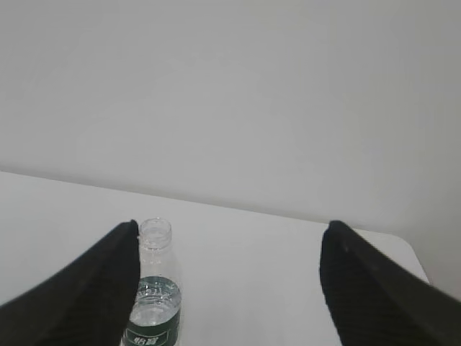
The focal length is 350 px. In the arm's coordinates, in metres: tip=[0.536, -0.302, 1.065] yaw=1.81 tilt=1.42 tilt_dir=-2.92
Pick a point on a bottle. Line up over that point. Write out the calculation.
Bottle: at (154, 317)
Going straight down, the gripper lands: below the picture
Error right in the picture ≈ -0.037 m
Error up in the picture ≈ 0.119 m
Picture right, in the arm's axes = (cos(yaw), sin(yaw)) = (cos(1.81), sin(1.81)) = (-0.237, 0.972)
Picture up, in the arm's axes = (-sin(yaw), cos(yaw)) = (-0.972, -0.237)
Move = error right × picture right + error up × picture up = -0.037 × (-0.237, 0.972) + 0.119 × (-0.972, -0.237) = (-0.107, -0.064) m
Goal = tip + move = (0.536, -0.302) + (-0.107, -0.064) = (0.429, -0.366) m
Length of the move = √((-0.107)² + (-0.064)²) = 0.125 m
Lined up to begin with (within 0.02 m)? 0.125 ≥ 0.02, so no
